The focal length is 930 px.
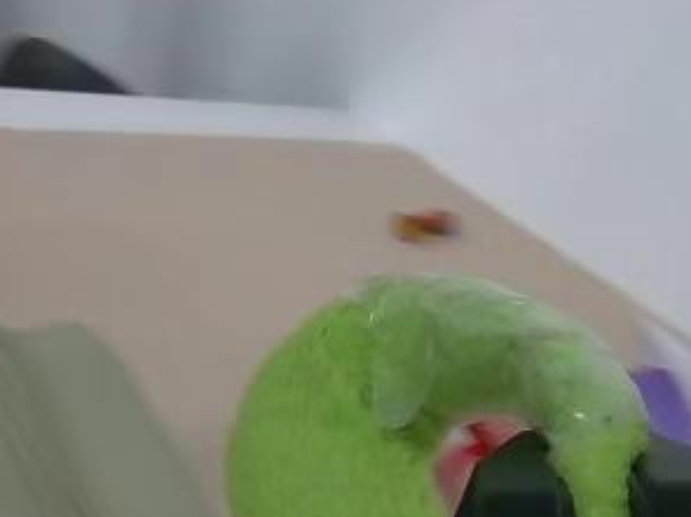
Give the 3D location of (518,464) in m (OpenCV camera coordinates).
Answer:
(0.017, 0.020, 0.088)

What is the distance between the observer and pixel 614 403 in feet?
0.284

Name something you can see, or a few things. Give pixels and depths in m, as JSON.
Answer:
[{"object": "plush", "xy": [371, 471], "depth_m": 0.103}]

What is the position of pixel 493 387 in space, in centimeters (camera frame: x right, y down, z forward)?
(1.7, 1.5, 10.7)

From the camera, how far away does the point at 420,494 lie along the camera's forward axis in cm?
9.9

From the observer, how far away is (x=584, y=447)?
0.273ft

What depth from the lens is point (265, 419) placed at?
0.120 meters

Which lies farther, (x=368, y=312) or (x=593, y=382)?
(x=368, y=312)

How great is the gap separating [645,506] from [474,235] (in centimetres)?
74.1

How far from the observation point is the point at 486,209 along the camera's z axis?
2.834 feet

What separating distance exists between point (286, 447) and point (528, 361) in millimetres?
32

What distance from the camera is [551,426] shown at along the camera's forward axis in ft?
0.300

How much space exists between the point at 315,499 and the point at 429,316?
0.085 ft

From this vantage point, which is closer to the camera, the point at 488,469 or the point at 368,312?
the point at 488,469

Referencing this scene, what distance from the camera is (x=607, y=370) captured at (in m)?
0.092

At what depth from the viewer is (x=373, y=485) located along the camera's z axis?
101 mm
